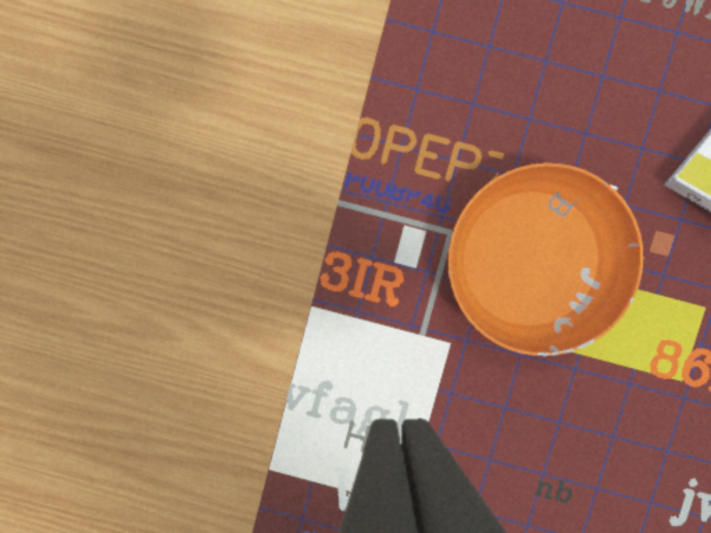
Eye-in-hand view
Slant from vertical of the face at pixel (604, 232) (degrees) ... 42 deg
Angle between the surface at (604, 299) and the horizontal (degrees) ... 54 deg
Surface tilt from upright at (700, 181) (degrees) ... 72 deg
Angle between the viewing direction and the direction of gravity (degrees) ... 3 deg
